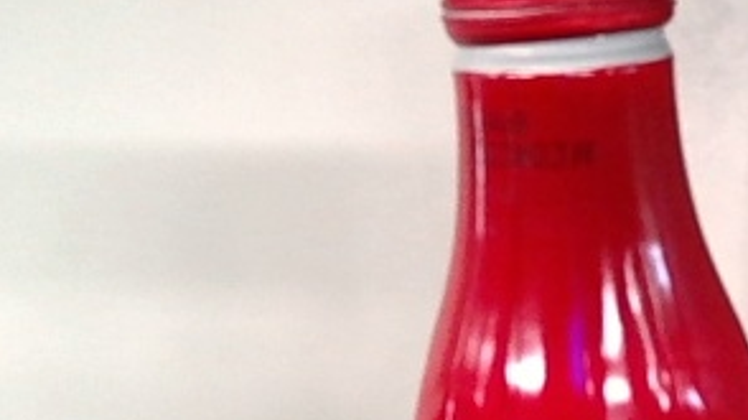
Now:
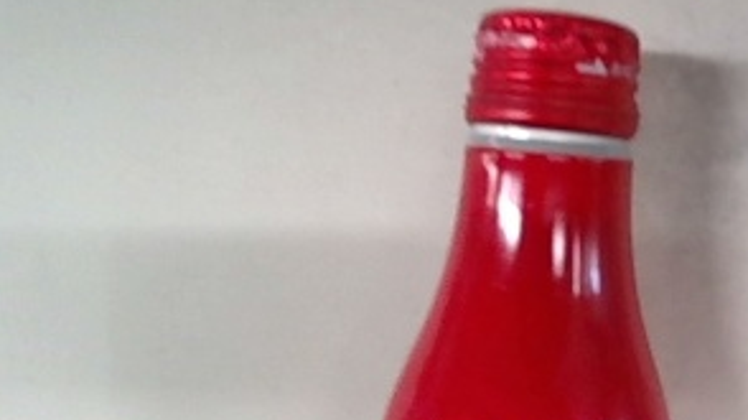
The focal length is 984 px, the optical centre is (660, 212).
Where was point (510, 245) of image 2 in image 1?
moved
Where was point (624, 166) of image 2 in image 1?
moved
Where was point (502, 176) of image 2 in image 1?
moved
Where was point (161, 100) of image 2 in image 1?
out of view
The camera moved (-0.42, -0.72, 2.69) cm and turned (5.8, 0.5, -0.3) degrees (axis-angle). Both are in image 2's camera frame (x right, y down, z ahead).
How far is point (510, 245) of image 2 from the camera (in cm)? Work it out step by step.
Same point in image 1: it moved, so can't triangulate
Estimated depth ~ 15.2 cm
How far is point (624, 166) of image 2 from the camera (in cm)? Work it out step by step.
Same point in image 1: it moved, so can't triangulate
Estimated depth ~ 16.3 cm
